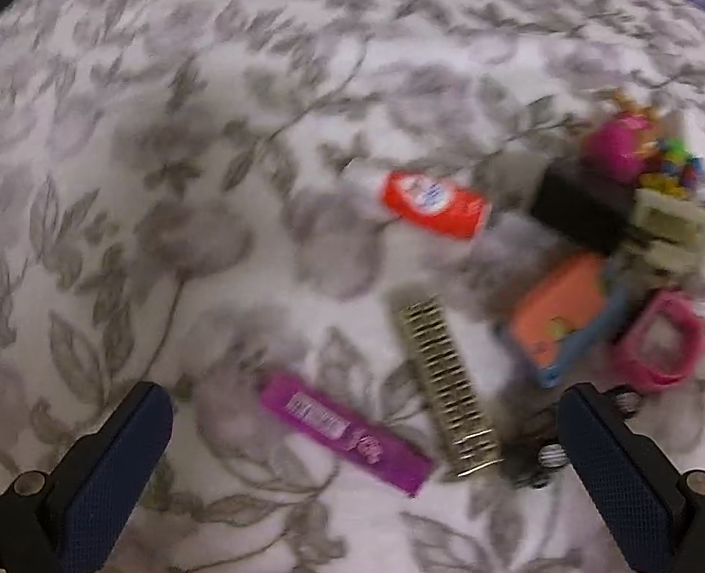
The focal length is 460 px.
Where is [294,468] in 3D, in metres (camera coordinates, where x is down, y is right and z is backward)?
(0.082, -0.026, -0.191)

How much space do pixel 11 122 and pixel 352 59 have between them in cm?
27.0

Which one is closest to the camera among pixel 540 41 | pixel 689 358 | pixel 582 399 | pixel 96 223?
pixel 582 399

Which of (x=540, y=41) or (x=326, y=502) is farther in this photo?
(x=540, y=41)

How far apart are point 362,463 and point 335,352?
5.3cm

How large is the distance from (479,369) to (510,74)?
0.657ft

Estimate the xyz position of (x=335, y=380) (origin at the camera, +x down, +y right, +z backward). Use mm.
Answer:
(43, -8, -206)

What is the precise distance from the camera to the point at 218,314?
8.49 inches

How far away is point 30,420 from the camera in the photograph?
193 mm

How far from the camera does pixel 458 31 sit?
0.289 meters

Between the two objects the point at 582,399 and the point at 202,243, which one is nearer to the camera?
the point at 582,399

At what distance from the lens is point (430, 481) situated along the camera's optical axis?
0.620 feet

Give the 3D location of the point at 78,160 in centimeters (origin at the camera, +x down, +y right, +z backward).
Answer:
(-7.9, -17.9, -25.0)

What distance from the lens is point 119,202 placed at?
0.781 ft

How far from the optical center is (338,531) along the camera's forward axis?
18.1 centimetres

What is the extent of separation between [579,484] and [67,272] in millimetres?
291

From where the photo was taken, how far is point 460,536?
17.9cm

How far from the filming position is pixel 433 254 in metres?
0.227

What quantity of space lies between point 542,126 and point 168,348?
253 millimetres

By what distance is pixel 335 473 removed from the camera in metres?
0.191

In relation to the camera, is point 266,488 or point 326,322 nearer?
point 266,488

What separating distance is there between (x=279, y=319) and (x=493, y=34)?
238 mm

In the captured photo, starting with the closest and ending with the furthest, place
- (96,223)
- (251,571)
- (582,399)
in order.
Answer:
1. (582,399)
2. (251,571)
3. (96,223)
